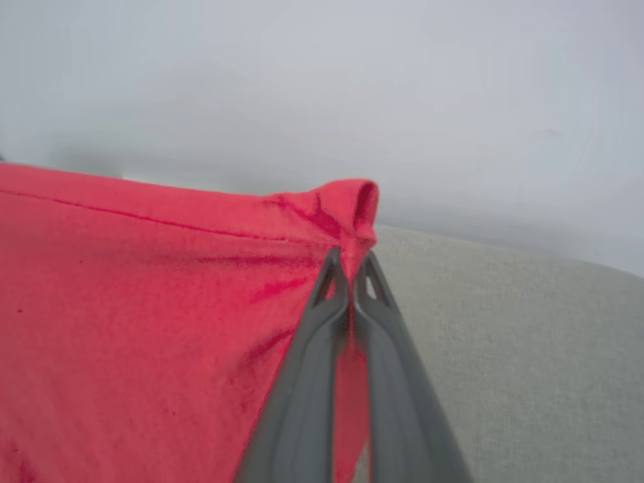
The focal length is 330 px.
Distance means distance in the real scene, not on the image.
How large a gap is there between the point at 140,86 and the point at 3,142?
20.81 inches

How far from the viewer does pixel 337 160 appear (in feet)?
1.721

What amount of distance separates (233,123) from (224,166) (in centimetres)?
10.7

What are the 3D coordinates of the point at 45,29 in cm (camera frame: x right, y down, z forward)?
(-42.1, -32.3, 50.0)

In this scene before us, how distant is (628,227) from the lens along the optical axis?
44.9cm

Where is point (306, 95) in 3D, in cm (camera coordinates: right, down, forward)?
(-2.2, -20.3, 45.5)

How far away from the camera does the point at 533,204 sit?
474 mm

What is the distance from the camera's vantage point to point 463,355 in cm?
28.1

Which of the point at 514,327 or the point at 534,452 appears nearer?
the point at 534,452

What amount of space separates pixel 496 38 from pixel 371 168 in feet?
0.778

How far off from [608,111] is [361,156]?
316mm

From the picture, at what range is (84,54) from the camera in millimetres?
515

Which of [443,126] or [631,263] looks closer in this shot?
[443,126]

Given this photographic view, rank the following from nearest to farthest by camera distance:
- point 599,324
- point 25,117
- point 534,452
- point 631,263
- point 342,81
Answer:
point 534,452, point 599,324, point 342,81, point 631,263, point 25,117

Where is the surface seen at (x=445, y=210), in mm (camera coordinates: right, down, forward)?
(208, -52, 537)

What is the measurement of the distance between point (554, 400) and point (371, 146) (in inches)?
14.91

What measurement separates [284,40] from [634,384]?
51.9cm

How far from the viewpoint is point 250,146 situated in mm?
558

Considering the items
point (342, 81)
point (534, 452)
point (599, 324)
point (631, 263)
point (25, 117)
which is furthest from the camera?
point (25, 117)

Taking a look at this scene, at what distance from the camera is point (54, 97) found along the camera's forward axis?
0.611 metres

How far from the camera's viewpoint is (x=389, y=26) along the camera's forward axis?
360 mm

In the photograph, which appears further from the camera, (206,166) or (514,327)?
(206,166)

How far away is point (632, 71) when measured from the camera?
0.313 metres
